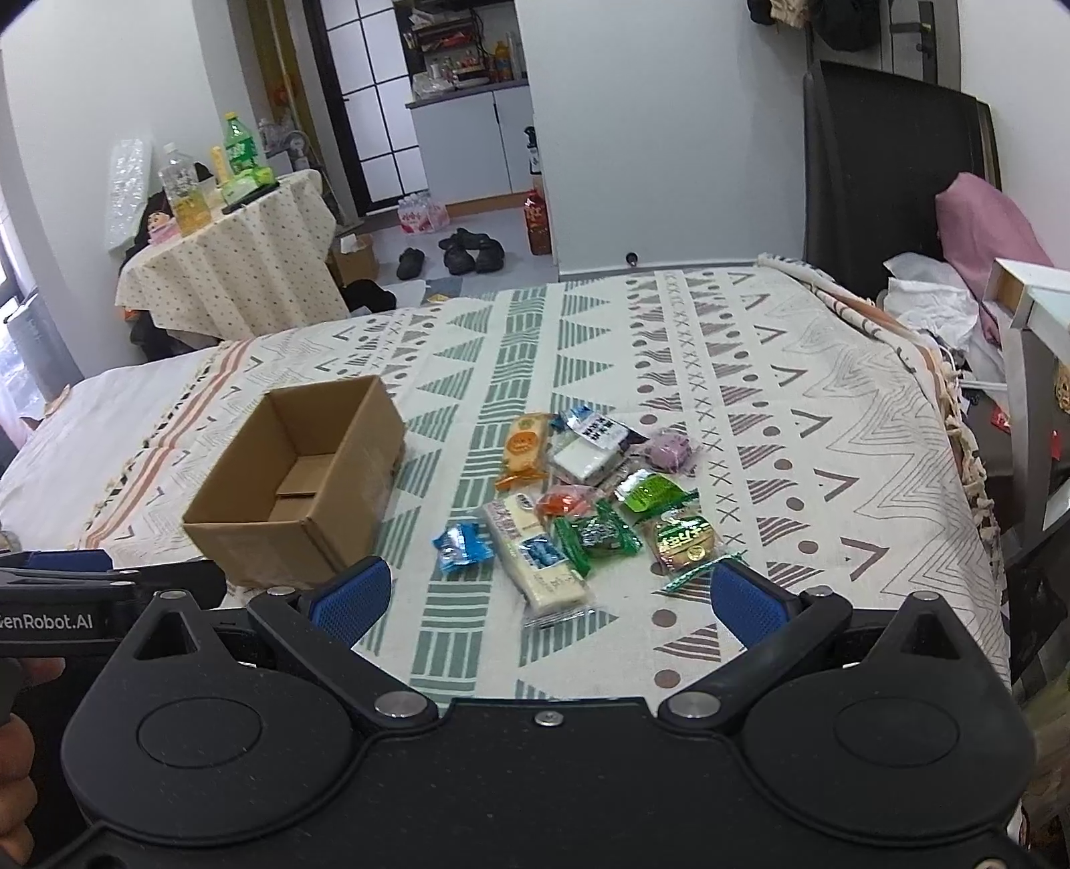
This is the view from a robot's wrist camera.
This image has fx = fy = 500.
farther from viewpoint the empty brown cardboard box at pixel [301, 478] vs the long white bar at pixel [539, 555] ... the empty brown cardboard box
farther from viewpoint the orange packet at pixel [525, 448] vs the blue packet at pixel [462, 545] ... the orange packet
breadth of the blue packet at pixel [462, 545] ... 3.8 cm
Euclidean distance the blue packet at pixel [462, 545] to the empty brown cardboard box at pixel [301, 478] ... 23.5 cm
